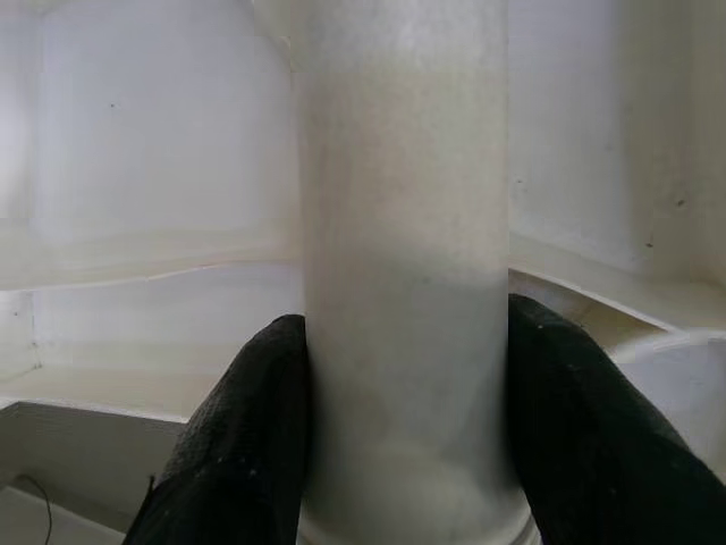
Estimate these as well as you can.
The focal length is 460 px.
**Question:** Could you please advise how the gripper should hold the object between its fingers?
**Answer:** Grip it evenly from both sides.

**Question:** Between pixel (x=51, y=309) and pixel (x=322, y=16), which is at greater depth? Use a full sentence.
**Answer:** Checking pixel (x=51, y=309) against pixel (x=322, y=16), the farther from the camera turns out to be pixel (x=51, y=309).

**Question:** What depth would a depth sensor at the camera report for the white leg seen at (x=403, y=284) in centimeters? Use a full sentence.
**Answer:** The z-distance from the camera to the white leg seen at (x=403, y=284) is 7.2 centimeters.

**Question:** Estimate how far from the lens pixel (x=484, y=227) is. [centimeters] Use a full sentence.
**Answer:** In this image, the depth of pixel (x=484, y=227) is roughly 7.5 centimeters.

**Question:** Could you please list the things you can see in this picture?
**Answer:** A thick off-white cylinder, two dark gripper fingers, white panels with ledges, and a thin dark wire at the lower left.

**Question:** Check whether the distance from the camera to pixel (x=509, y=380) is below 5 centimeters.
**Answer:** No

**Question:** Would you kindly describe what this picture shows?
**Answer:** Two black, textured gripper fingers sit on either side of a thick, off-white cylindrical post, with pale panels and ledges behind it.

